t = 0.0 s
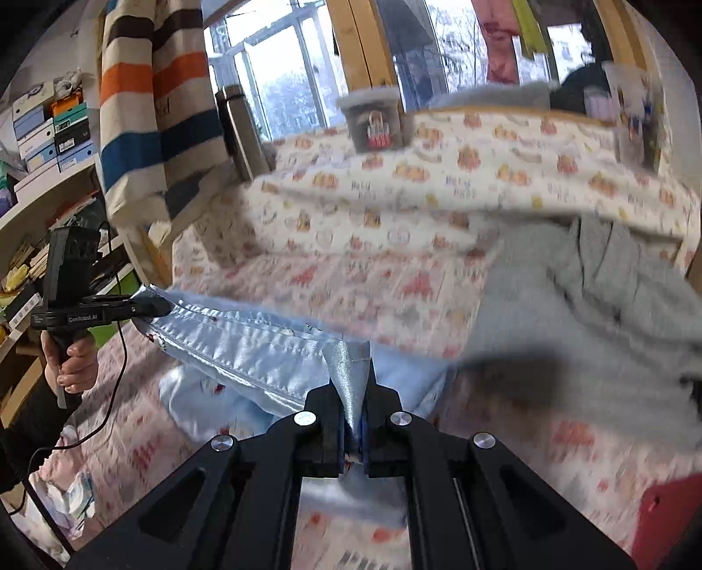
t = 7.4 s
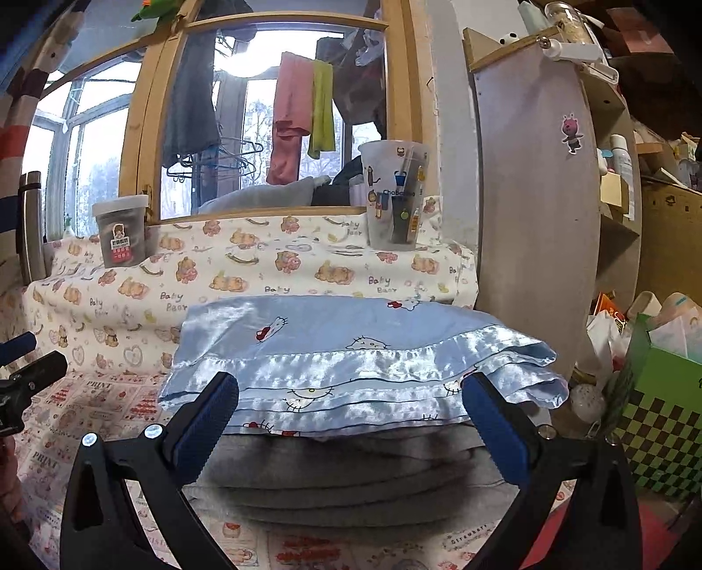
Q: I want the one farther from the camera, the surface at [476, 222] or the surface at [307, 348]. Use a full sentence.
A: Comparing how far the surface at [476, 222] and the surface at [307, 348] are from the camera, the farther is the surface at [476, 222].
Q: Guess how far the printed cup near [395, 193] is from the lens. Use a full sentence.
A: The camera is separated from the printed cup near [395, 193] by 34.8 cm.
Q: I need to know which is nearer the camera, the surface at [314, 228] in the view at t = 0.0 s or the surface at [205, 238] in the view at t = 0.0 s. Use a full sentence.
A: Between the surface at [314, 228] in the view at t = 0.0 s and the surface at [205, 238] in the view at t = 0.0 s, the one closer to the camera is the surface at [314, 228] in the view at t = 0.0 s.
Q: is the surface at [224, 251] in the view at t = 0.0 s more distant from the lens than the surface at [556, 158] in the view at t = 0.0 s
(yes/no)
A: Yes.
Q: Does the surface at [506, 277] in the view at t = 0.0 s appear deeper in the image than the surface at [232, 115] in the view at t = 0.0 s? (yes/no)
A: No.
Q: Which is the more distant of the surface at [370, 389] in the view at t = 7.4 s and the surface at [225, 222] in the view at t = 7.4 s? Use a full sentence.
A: Of the surface at [370, 389] in the view at t = 7.4 s and the surface at [225, 222] in the view at t = 7.4 s, the one with the larger depth is the surface at [225, 222] in the view at t = 7.4 s.
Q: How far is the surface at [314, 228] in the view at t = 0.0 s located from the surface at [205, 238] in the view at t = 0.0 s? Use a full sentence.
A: The direct distance between the surface at [314, 228] in the view at t = 0.0 s and the surface at [205, 238] in the view at t = 0.0 s works out to 35.1 cm.
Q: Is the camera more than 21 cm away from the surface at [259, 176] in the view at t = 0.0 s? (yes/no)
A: Yes.
